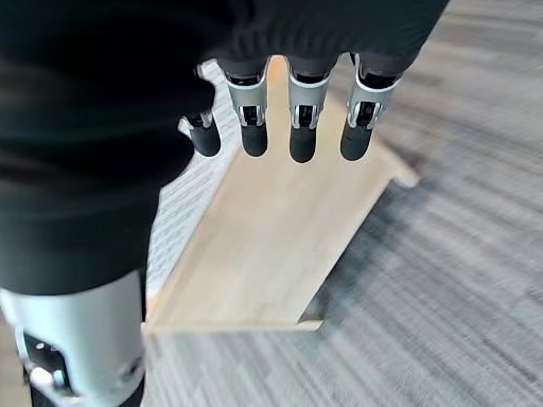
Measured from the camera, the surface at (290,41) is 8.8 centimetres away.
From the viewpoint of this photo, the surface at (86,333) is 6.5 centimetres away.
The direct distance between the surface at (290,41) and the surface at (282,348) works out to 82.1 centimetres.
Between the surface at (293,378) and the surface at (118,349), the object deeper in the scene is the surface at (293,378).
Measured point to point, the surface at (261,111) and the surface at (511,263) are 57.3 centimetres apart.
